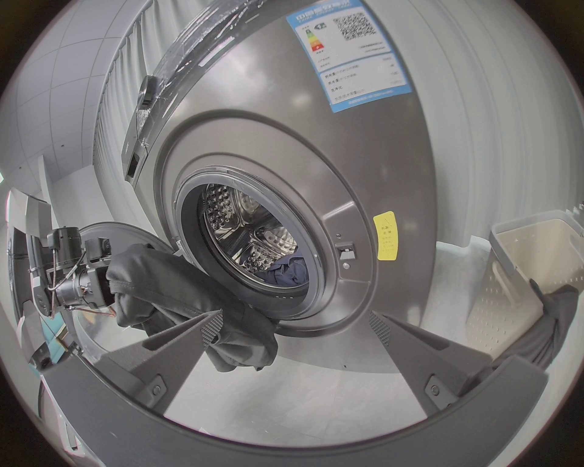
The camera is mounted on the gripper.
The range from the camera to the spot at x=393, y=115 is 9.1 centimeters.
The spot at x=241, y=99 is at a depth of 12.4 centimeters.
Of the two, the spot at x=382, y=265 and the spot at x=351, y=345, the one nearest the camera is the spot at x=382, y=265.
